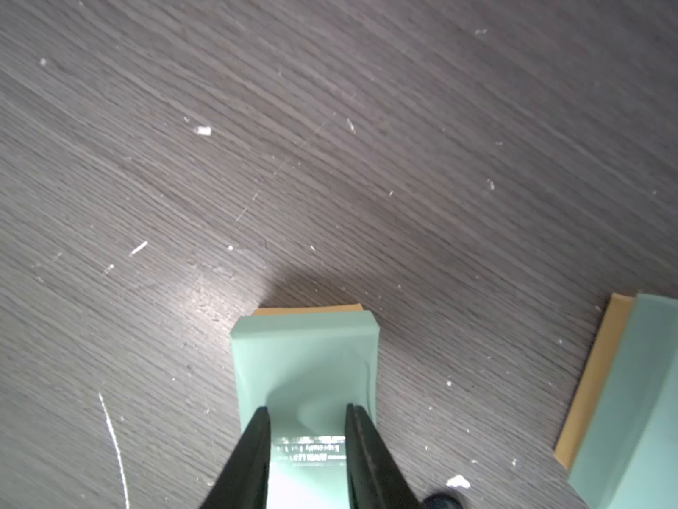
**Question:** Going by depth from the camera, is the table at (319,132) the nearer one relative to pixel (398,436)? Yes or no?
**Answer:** Yes

